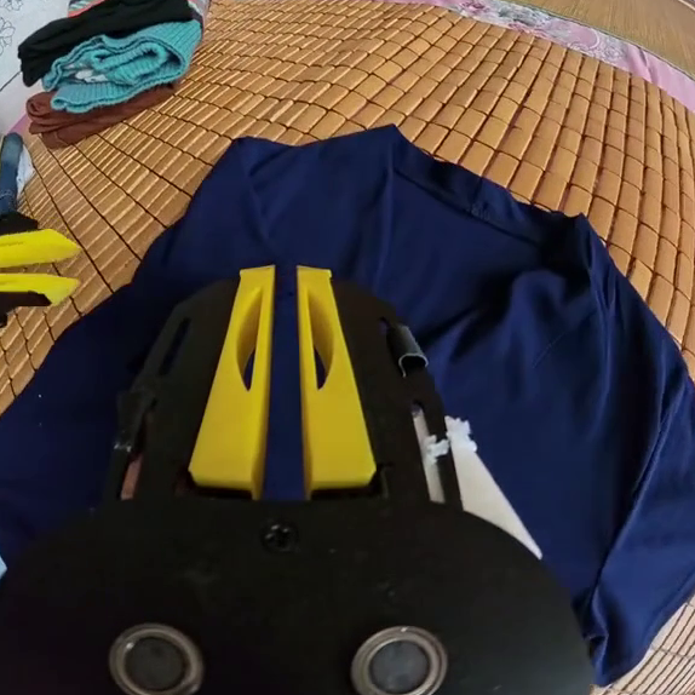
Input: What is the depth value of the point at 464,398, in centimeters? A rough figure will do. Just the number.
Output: 22
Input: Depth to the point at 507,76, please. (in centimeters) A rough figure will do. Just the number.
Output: 29
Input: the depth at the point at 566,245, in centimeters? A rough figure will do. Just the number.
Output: 22
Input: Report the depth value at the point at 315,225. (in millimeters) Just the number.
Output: 251
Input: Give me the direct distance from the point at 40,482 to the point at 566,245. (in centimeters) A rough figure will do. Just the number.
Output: 46
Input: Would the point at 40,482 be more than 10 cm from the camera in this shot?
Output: yes
